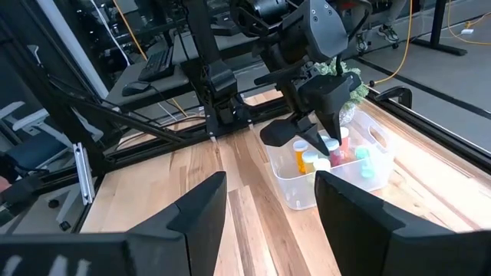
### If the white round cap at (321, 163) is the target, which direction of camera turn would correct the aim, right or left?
right

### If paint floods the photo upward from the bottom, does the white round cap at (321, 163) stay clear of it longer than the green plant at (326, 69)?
no

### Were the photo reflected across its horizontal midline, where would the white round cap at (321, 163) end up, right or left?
right

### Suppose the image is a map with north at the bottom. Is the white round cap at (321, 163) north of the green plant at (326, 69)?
yes

